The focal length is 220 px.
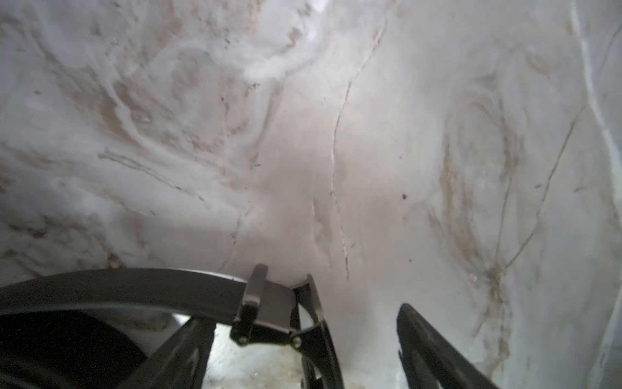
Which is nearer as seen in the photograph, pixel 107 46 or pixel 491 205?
pixel 107 46

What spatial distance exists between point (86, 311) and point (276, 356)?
0.101 metres

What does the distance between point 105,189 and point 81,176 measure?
0.013m

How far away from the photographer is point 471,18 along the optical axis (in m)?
0.120

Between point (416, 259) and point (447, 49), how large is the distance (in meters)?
0.111

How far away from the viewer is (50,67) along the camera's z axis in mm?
104

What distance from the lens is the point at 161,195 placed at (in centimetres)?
11.2

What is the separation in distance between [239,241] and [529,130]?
17.7 cm

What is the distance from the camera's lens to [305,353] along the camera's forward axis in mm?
89

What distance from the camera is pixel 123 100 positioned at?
4.23 inches

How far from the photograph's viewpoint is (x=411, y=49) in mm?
118

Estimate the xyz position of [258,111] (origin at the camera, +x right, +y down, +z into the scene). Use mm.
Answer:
(-25, -39, 113)

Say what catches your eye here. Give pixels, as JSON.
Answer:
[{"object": "black buckle", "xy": [266, 310]}]

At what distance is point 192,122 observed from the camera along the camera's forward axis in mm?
111

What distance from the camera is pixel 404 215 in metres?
0.124

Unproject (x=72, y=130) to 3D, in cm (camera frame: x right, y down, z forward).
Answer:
(-11.5, -2.9, 10.6)
